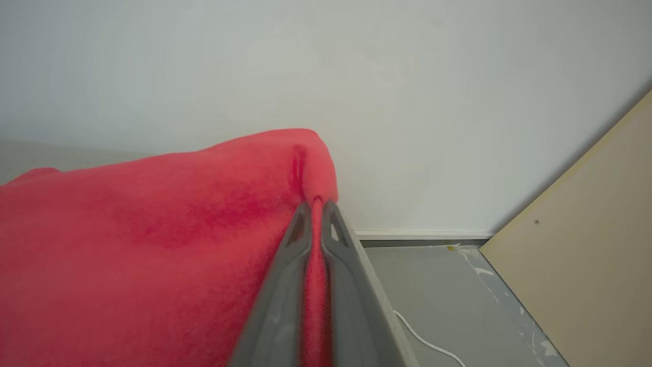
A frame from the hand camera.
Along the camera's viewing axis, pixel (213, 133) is 349 mm out.
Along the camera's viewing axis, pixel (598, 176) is 602 mm out.
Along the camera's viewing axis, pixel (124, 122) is 313 mm out.
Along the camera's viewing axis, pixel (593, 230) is 598 mm out.
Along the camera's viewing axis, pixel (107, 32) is 253 mm out.
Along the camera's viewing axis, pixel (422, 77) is 369 mm out.
